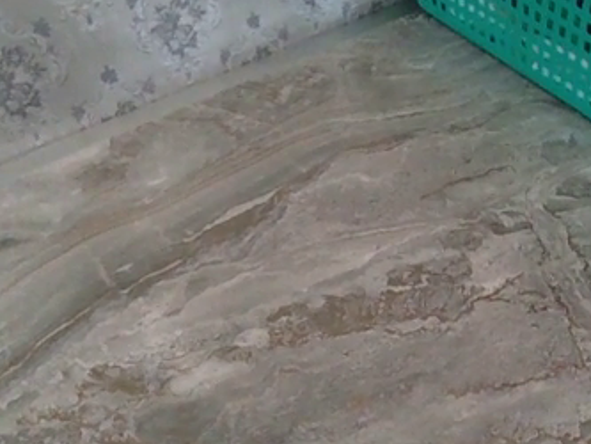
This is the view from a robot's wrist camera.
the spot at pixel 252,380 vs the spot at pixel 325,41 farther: The spot at pixel 325,41.
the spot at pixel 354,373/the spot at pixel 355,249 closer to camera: The spot at pixel 354,373.
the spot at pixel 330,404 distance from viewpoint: 33.0 cm.
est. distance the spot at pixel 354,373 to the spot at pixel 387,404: 2.4 cm.
